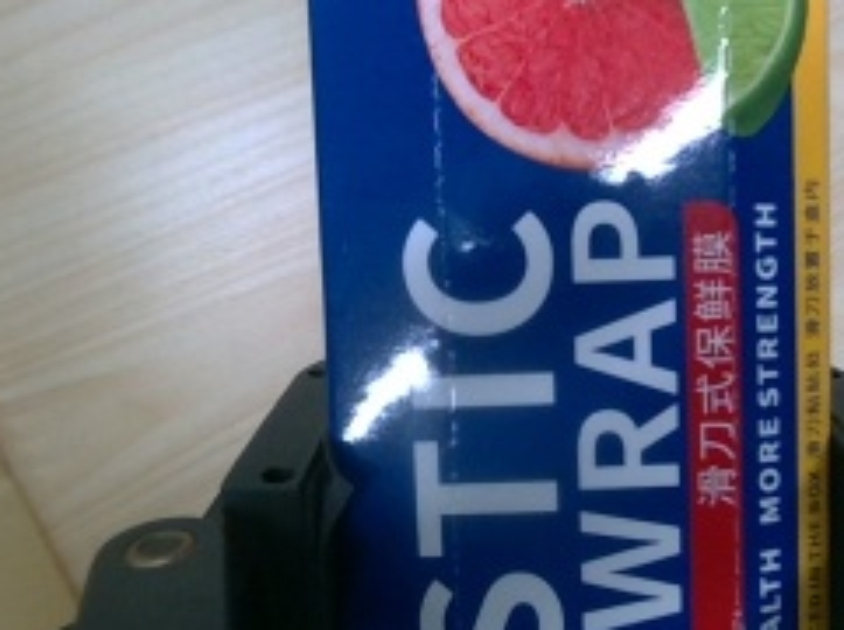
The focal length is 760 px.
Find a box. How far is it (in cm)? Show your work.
Location: (569, 89)
Edge pixels: (332, 362), (829, 355)
Size in pixels = sqrt((829 - 332)**2 + (362 - 355)**2) = 497 px
Real size ~ 5.2 cm
Depth = focal length * real size / size in pixels = 760 * 5.2 / 497 = 8.0 cm
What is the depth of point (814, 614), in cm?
8.2
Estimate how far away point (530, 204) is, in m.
0.079
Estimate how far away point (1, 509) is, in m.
0.228
